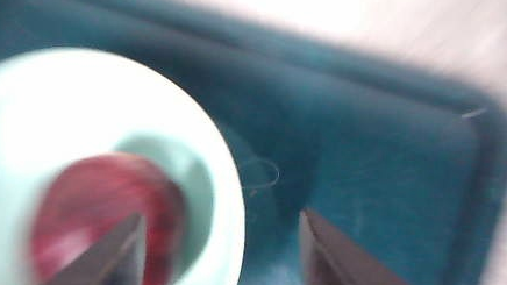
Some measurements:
Tell me the distance between the camera and the bowl at [41, 111]. (Unit: centimetres) about 21.0 centimeters
Please find the distance between the dark green tray at [398, 151] and the gripper's fingertips. (Unit: centimetres) about 11.6 centimeters
Is the closest approach of the TCP's axis to the bowl at [41, 111] within 4.6 centimeters? Return a boolean. false
